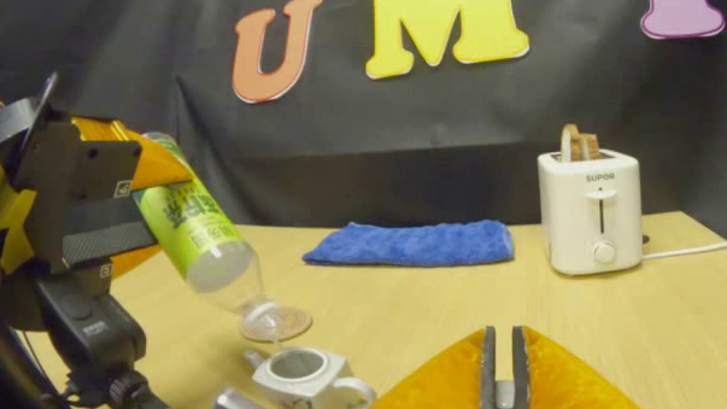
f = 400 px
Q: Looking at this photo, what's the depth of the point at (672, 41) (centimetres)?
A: 41.9 cm.
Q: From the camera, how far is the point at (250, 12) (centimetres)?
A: 101.2 cm.
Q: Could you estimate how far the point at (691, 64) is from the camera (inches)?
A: 16.3 in.
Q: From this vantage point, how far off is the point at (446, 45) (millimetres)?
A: 688 mm.
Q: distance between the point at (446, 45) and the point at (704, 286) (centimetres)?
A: 65.6 cm.
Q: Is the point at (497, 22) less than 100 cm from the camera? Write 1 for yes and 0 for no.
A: 1
